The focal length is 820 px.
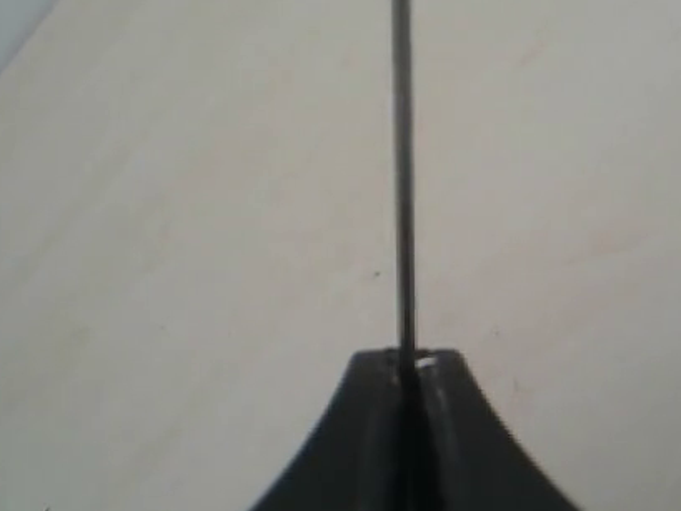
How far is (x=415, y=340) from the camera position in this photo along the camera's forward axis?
260 mm

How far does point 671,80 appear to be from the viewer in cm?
23.2

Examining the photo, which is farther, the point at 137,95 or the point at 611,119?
the point at 137,95

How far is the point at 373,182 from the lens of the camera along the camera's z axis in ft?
0.930

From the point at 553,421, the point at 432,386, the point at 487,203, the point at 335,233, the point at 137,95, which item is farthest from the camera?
the point at 137,95

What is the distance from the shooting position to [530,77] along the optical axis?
0.257m

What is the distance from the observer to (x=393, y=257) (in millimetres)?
274

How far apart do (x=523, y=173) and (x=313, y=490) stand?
0.188m

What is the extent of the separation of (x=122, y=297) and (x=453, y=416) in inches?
10.43

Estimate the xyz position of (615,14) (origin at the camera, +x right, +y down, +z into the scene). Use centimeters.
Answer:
(8.5, -7.4, 24.4)

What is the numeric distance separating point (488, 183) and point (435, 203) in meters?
0.020

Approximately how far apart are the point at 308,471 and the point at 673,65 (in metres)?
0.194

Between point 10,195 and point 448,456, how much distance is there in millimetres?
347

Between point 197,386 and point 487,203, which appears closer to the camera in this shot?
point 487,203

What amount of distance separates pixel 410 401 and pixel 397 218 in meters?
0.173

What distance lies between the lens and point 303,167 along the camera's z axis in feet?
0.988

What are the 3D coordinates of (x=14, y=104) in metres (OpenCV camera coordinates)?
(-0.154, -0.073, 0.400)

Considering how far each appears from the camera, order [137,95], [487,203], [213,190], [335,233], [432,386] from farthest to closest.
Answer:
[137,95] → [213,190] → [335,233] → [487,203] → [432,386]

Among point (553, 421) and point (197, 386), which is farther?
point (197, 386)

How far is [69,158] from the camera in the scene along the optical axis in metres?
0.373

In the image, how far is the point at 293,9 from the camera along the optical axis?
0.316m

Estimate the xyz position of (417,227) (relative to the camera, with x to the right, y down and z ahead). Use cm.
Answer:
(2.5, -0.9, 27.1)

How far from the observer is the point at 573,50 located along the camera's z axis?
0.250m
